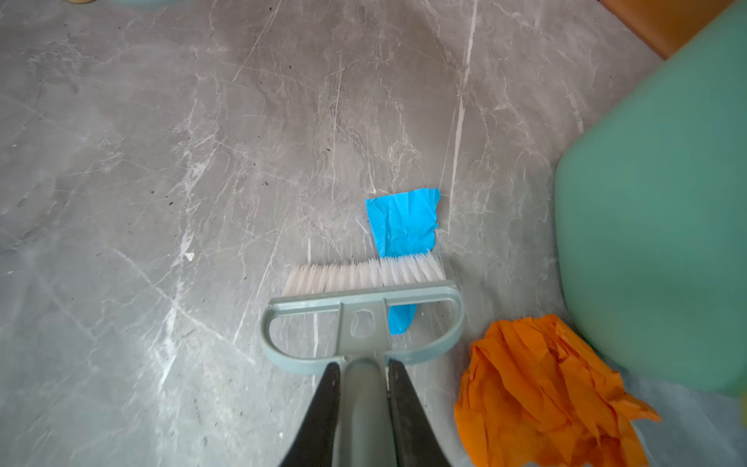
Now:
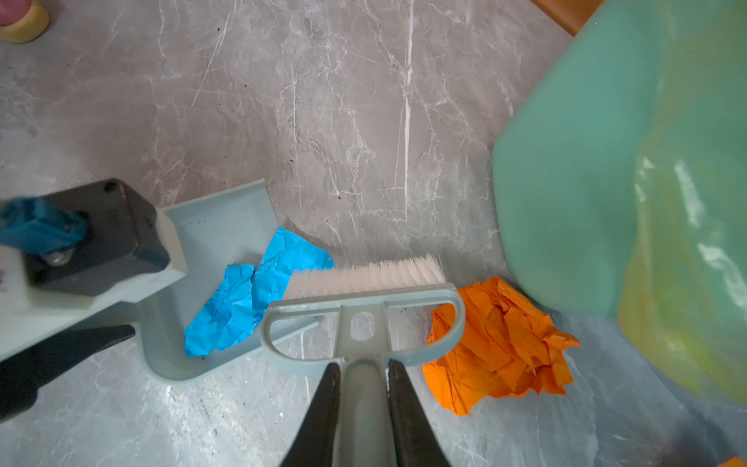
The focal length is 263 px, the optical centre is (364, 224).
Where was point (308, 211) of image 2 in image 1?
[340, 207]
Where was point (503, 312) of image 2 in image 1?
[559, 359]
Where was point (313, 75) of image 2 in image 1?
[362, 64]
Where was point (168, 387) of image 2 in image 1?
[162, 378]
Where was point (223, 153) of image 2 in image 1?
[257, 132]
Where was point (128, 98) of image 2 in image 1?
[171, 66]
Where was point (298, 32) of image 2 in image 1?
[352, 19]
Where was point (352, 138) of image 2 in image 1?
[396, 134]
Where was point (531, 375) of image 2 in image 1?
[589, 446]
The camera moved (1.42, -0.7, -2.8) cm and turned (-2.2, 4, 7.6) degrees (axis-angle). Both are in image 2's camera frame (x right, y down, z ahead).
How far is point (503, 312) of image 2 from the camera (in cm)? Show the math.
Match in image 1: (559, 359)
Lens distortion: small, but non-square pixels can throw off triangulation
Depth ≈ 22.7 cm
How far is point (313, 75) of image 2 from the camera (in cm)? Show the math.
Match in image 1: (362, 64)
Lens distortion: small, but non-square pixels can throw off triangulation
Depth ≈ 28.5 cm
